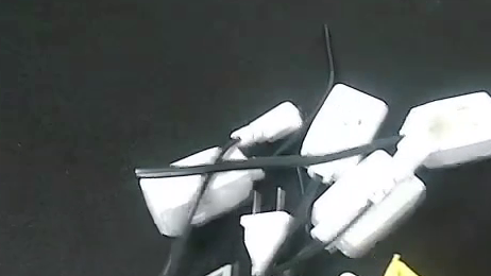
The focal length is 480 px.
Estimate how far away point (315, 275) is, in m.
0.226
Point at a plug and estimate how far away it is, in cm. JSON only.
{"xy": [281, 121], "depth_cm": 24.6}
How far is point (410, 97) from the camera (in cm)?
28.1
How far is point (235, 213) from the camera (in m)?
0.242
